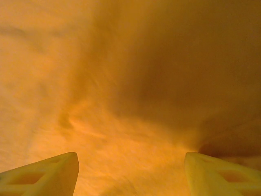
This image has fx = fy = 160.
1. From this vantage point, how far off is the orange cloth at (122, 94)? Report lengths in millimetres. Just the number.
113
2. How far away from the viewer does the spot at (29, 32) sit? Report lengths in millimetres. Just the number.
134
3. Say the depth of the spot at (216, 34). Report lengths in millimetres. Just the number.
86
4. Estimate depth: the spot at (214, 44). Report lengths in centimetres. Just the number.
8.7
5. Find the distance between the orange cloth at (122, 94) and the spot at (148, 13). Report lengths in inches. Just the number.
2.1
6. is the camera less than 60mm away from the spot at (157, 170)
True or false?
false
